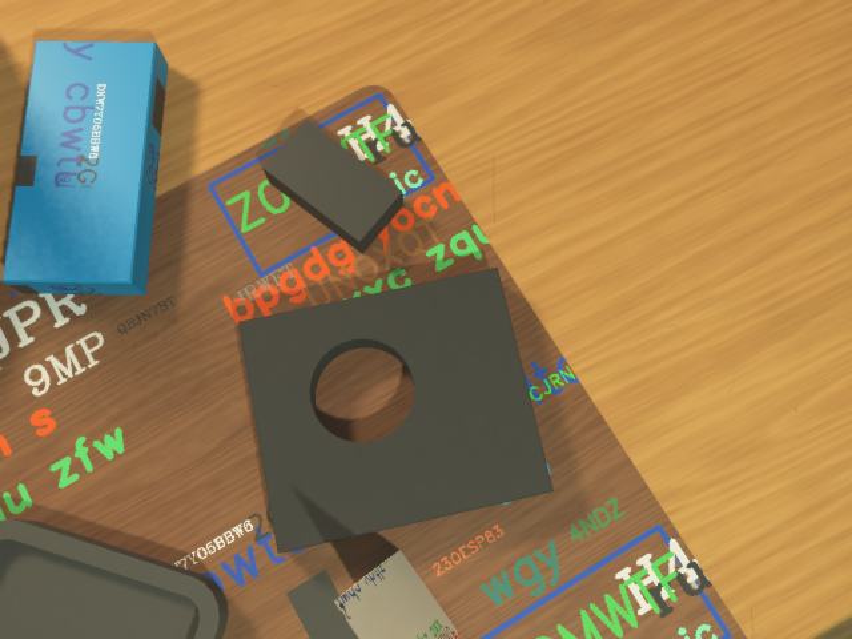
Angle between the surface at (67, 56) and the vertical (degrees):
90
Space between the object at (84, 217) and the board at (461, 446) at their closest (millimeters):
52
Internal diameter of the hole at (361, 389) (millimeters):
46
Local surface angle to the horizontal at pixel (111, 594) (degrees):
0
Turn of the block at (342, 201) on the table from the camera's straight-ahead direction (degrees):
52
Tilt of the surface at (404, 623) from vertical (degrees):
16
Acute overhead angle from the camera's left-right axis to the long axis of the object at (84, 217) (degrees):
89
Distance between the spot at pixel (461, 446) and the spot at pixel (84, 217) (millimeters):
202
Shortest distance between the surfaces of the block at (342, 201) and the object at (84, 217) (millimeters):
55
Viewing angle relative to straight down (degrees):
14
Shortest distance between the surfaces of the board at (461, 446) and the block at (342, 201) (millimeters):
26
